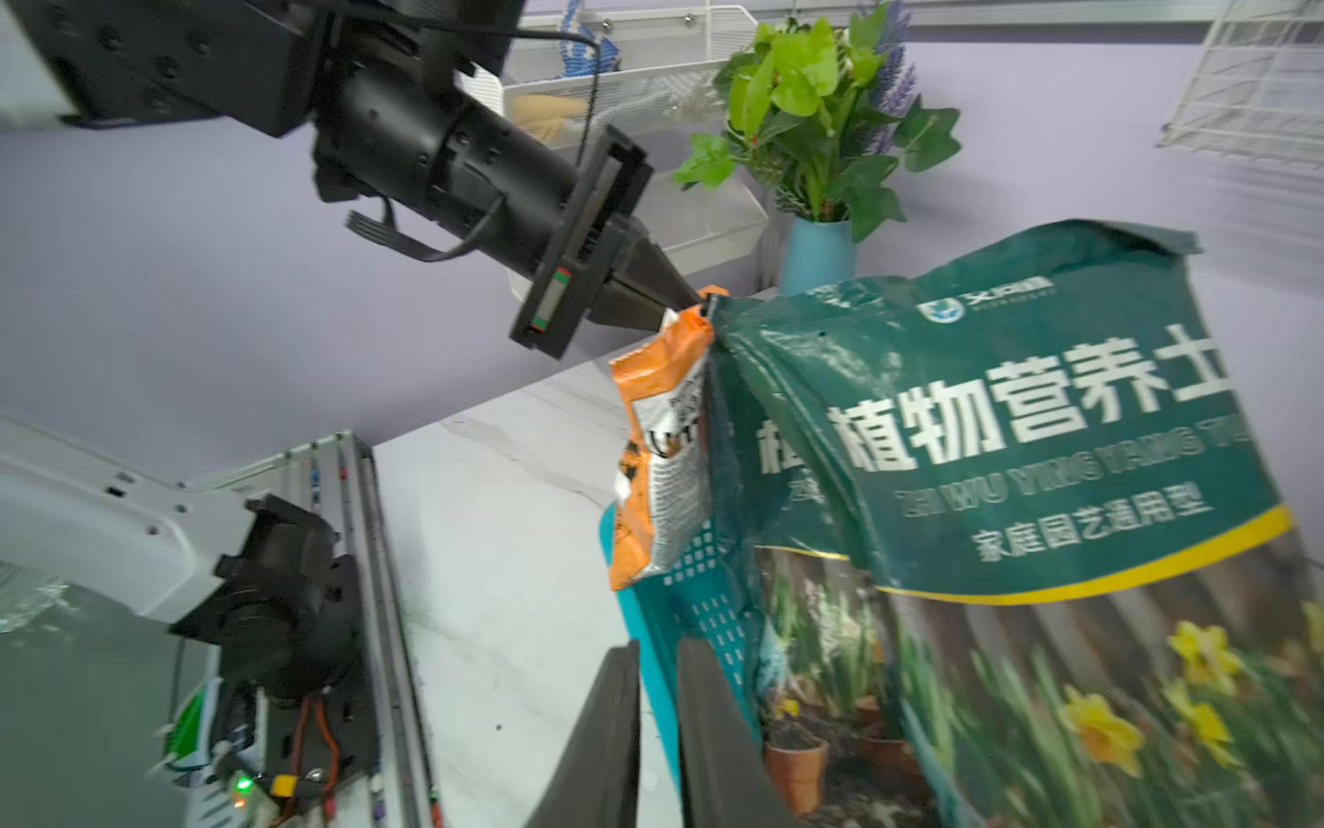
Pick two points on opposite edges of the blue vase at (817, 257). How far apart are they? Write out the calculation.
Physical size: about 7.7 cm
Opposite edges: (785, 254), (856, 261)
Apparent size = sqrt((856 - 785)^2 + (261 - 254)^2) = 71 px
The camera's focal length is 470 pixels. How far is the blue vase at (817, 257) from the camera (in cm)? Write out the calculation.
Distance = focal length * physical size / apparent size = 470 * 7.7 / 71 = 51.0 cm
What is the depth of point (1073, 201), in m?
0.473
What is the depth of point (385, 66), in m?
0.194
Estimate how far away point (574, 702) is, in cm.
36.5
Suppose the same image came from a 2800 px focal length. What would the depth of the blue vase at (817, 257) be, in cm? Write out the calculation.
Distance = focal length * physical size / apparent size = 2800 * 7.7 / 71 = 303.7 cm
